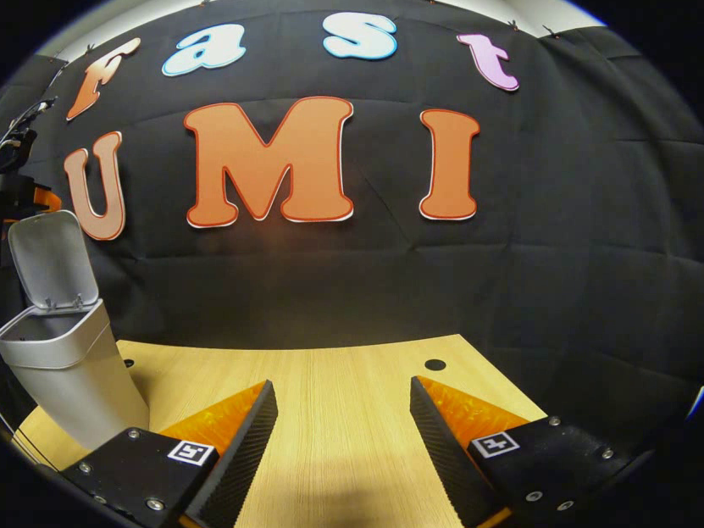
Along the camera's viewing axis, the spot at pixel (216, 286) is 23 inches out.
The spot at pixel (286, 180) sits 21 inches from the camera.
The spot at pixel (469, 92) appears at a camera distance of 21 inches.
The spot at pixel (388, 122) sits 21 inches from the camera.
From the lens, the spot at pixel (235, 240) is about 22 inches away.
The distance between the lens and the spot at pixel (245, 218) is 22 inches.
Seen from the camera, the spot at pixel (239, 327) lies at a depth of 25 inches.
